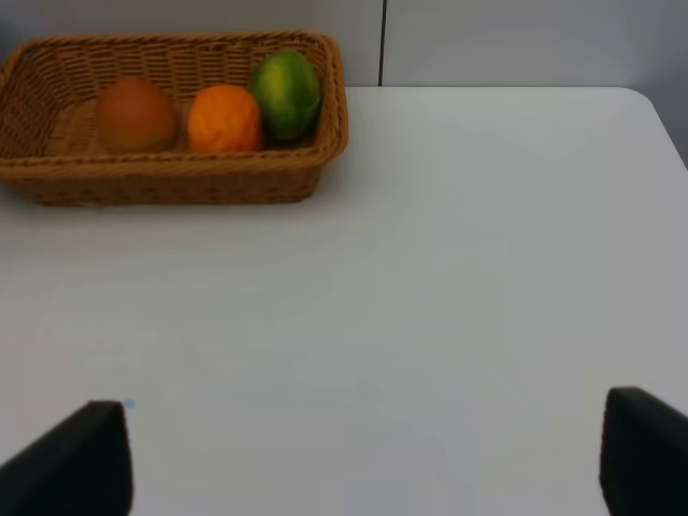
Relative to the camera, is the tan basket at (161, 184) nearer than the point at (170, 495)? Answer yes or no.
no
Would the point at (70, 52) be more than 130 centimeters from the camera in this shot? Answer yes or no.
no
